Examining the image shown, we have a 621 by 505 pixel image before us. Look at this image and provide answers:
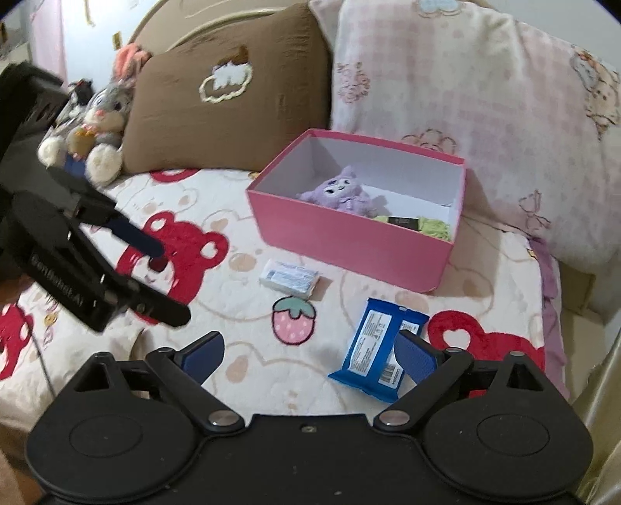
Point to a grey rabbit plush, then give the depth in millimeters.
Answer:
[101,128], 637 millimeters

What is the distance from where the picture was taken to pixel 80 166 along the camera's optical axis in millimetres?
648

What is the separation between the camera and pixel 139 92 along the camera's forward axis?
618mm

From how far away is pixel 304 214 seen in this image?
367 mm

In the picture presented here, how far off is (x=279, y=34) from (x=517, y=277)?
582 millimetres

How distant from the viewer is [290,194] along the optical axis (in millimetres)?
501

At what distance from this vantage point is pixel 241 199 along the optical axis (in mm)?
547

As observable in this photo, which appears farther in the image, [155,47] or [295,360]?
[155,47]

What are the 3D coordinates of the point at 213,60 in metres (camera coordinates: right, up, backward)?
(-0.209, 0.460, -0.487)

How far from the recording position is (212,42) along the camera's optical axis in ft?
1.608

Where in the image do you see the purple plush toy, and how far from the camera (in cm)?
(342, 192), 42.0 cm

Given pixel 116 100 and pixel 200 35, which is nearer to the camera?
pixel 200 35

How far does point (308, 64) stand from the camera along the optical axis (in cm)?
42.6

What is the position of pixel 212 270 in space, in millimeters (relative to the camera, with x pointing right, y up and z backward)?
(-155, -1, -450)

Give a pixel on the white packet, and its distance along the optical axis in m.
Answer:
(290, 278), 0.400 m

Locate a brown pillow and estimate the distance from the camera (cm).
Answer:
(229, 105), 50.7 cm

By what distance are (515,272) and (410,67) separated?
0.355m

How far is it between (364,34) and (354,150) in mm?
214

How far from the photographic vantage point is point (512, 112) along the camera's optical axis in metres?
0.308

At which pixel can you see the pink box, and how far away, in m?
(349, 241), 0.367 m

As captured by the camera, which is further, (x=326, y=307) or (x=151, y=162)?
(x=151, y=162)

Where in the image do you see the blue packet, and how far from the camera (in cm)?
[375, 342], 32.8 cm

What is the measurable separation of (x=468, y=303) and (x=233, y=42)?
65.3 cm
